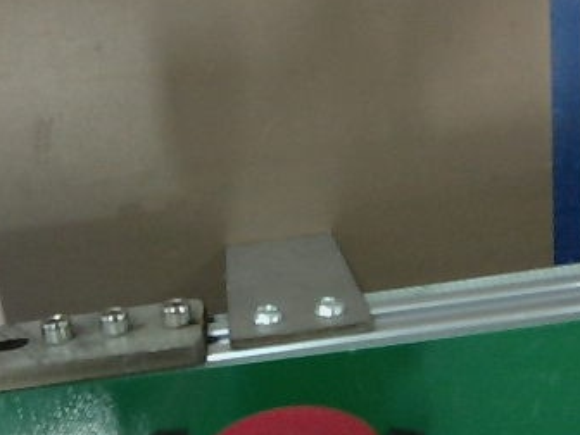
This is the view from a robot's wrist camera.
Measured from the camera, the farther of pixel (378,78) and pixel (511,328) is pixel (378,78).
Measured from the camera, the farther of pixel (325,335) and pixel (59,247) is pixel (59,247).
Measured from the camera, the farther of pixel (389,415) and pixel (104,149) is pixel (104,149).
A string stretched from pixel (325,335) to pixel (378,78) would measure 0.087 m.
